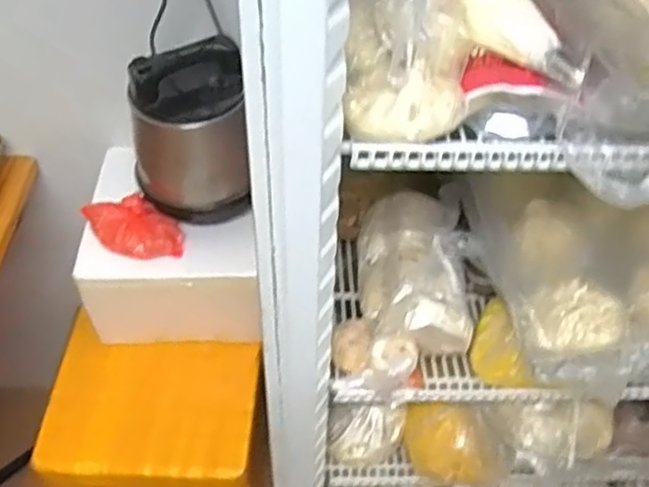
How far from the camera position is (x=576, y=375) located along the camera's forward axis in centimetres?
61.4

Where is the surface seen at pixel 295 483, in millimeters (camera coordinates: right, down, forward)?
(-34, 283, 792)

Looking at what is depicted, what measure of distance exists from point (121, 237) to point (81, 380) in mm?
244

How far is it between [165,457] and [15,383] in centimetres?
68.7

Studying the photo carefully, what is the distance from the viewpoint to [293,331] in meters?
0.552

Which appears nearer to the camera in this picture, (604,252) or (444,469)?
(604,252)

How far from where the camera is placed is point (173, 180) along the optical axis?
0.930 metres

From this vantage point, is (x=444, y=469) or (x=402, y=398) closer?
(x=402, y=398)

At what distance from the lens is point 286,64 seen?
0.371 meters

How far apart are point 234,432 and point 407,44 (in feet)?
2.103

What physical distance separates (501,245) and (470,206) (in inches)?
2.51

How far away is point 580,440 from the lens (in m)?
0.778

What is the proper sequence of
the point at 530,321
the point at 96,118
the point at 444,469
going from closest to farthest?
the point at 530,321, the point at 444,469, the point at 96,118

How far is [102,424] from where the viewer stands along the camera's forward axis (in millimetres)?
965

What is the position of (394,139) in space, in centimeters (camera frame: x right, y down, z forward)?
(4.9, -7.3, 47.9)

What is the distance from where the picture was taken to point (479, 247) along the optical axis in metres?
0.741

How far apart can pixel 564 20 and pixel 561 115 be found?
0.082 meters

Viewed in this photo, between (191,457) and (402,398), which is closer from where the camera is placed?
(402,398)

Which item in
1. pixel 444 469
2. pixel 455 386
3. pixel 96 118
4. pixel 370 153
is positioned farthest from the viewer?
pixel 96 118

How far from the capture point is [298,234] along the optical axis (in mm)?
471

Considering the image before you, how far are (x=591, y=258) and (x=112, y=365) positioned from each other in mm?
695

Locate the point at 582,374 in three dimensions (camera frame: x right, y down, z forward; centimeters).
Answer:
(23.0, 11.7, 61.1)

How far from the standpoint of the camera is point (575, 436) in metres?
0.773
